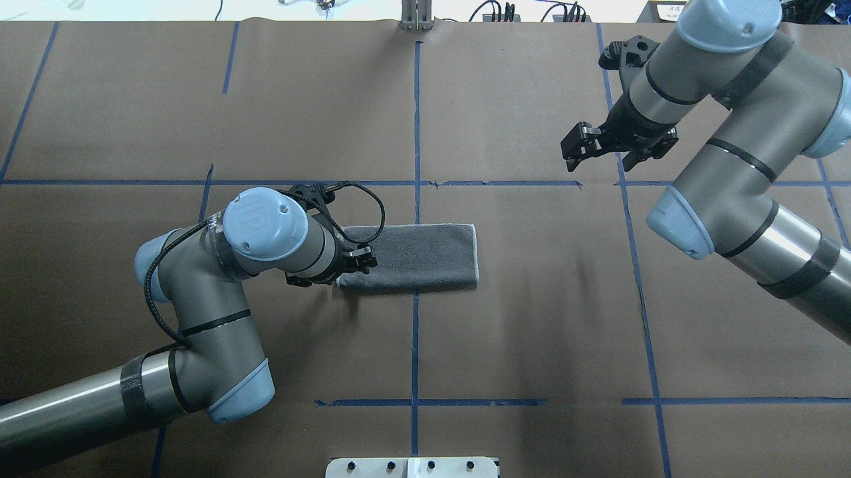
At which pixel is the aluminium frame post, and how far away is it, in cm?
(416, 14), 99.1 cm
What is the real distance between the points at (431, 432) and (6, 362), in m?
0.707
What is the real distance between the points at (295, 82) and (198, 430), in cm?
68.3
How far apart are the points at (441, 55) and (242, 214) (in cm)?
68.6
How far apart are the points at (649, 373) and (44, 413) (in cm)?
81.6
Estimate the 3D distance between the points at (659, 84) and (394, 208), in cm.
50.3
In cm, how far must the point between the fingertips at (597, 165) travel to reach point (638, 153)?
7.7
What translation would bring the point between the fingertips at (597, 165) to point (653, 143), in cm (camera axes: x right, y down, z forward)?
2.6, -0.8, -12.8
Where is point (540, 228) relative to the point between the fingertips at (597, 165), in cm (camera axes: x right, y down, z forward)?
-5.5, 9.6, 13.6
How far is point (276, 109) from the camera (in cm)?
95.3
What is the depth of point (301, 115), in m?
0.945
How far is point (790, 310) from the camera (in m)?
0.821
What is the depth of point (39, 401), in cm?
47.2
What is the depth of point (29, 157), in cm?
90.2
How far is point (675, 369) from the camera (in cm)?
77.9
